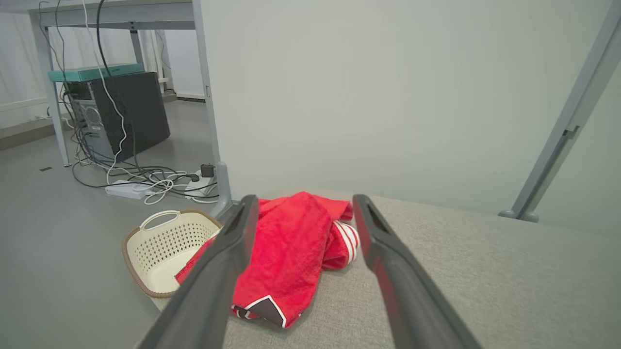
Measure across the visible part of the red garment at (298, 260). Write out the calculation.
True span ≈ 14.9 cm
Edge pixels: (280, 325), (316, 196)
Apparent span = sqrt((316 - 280)^2 + (325 - 196)^2) = 134 px
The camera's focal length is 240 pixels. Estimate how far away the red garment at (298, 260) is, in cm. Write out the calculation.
Distance = focal length * true span / apparent span = 240 * 14.9 / 134 = 26.7 cm
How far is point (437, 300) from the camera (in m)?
0.06
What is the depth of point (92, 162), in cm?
141.1
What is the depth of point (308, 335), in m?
0.24
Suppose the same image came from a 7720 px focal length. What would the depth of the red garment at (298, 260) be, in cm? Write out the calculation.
Distance = focal length * true span / apparent span = 7720 * 14.9 / 134 = 858.4 cm
